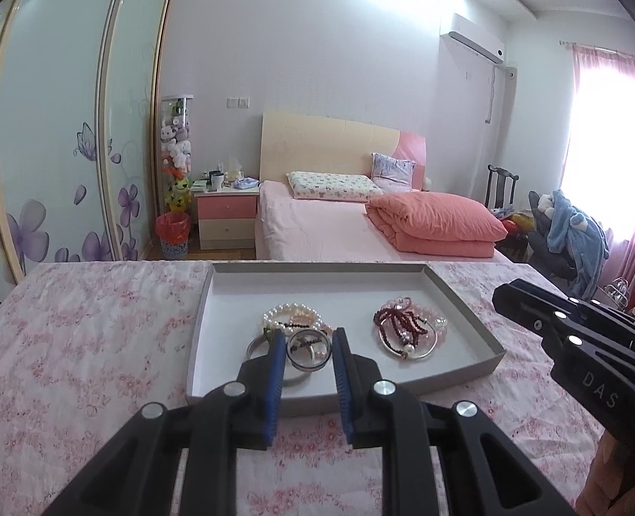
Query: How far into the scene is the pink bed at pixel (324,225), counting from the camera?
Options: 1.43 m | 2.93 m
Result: 1.43 m
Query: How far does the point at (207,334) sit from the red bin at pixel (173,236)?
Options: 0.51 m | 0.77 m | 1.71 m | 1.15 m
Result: 1.71 m
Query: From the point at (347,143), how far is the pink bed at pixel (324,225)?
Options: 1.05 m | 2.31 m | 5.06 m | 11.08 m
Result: 1.05 m
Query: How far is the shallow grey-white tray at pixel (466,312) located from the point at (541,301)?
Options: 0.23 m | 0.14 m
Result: 0.23 m
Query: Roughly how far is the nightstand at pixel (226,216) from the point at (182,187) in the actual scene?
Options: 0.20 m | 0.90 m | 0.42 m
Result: 0.42 m
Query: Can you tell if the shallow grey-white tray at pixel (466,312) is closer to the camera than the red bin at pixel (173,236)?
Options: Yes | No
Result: Yes
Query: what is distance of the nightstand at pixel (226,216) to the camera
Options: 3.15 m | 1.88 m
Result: 1.88 m
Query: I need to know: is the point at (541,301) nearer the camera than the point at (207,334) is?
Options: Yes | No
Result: Yes
